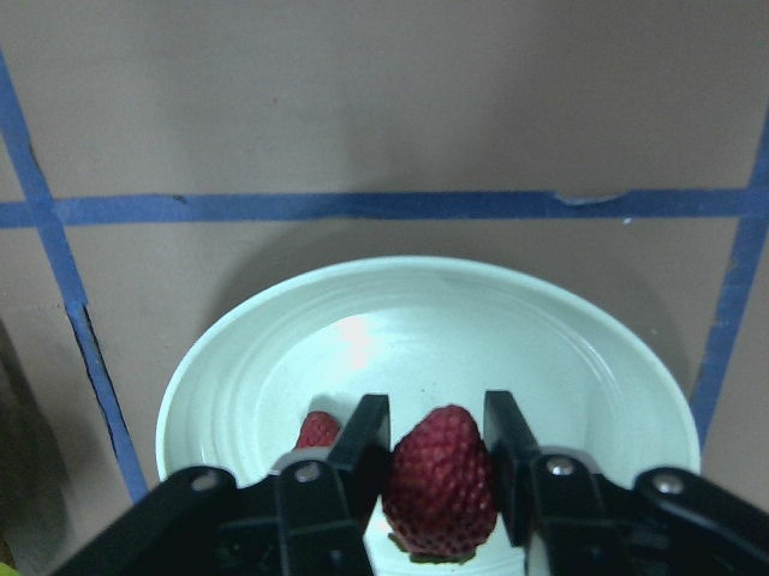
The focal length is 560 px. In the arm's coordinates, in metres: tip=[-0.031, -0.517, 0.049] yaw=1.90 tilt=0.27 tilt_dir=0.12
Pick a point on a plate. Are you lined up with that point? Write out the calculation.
Plate: at (425, 330)
Spot straight below the gripper: (434, 422)
Offset right in the picture ~ -0.004 m
Offset up in the picture ~ 0.004 m
Picture right, in the arm's axes = (cos(yaw), sin(yaw)) = (cos(1.90), sin(1.90)) = (-0.323, 0.946)
Picture up, in the arm's axes = (-sin(yaw), cos(yaw)) = (-0.946, -0.323)
Move = offset right * picture right + offset up * picture up = -0.004 * (-0.323, 0.946) + 0.004 * (-0.946, -0.323) = (-0.002, -0.005) m
Target = tip + move = (-0.031, -0.517) + (-0.002, -0.005) = (-0.033, -0.522) m
Distance to move = sqrt((-0.002)**2 + (-0.005)**2) = 0.005 m
Lined up (within 0.02 m)? 0.005 < 0.02, so yes
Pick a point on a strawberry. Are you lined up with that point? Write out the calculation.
Strawberry: at (439, 497)
Spot straight below the gripper: (434, 422)
Offset right in the picture ~ 0.001 m
Offset up in the picture ~ 0.012 m, after correcting for the viewing angle (in raw pixels, the point is below the landing spot)
Picture right, in the arm's axes = (cos(yaw), sin(yaw)) = (cos(1.90), sin(1.90)) = (-0.323, 0.946)
Picture up, in the arm's axes = (-sin(yaw), cos(yaw)) = (-0.946, -0.323)
Move = offset right * picture right + offset up * picture up = 0.001 * (-0.323, 0.946) + 0.012 * (-0.946, -0.323) = (-0.012, -0.003) m
Target = tip + move = (-0.031, -0.517) + (-0.012, -0.003) = (-0.043, -0.520) m
Distance to move = sqrt((-0.012)**2 + (-0.003)**2) = 0.012 m
Lined up (within 0.02 m)? 0.012 < 0.02, so yes
